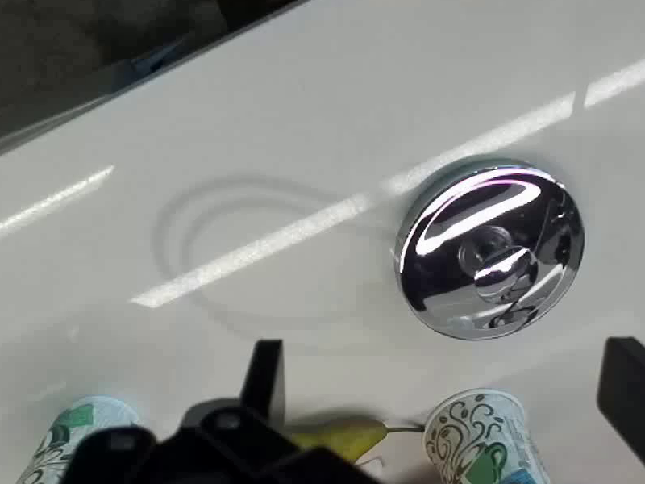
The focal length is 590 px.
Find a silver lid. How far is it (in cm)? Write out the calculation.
Pixel: (489, 245)
Opposite edges: (450, 336), (526, 164)
Size in pixels = sqrt((526 - 450)^2 + (336 - 164)^2) = 188 px
Real size ≈ 12.9 cm
Distance from the camera = focal length * real size / size in pixels = 590 * 12.9 / 188 = 40.5 cm
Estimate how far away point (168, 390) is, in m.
0.429
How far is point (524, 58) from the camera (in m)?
0.351
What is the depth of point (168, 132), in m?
0.346
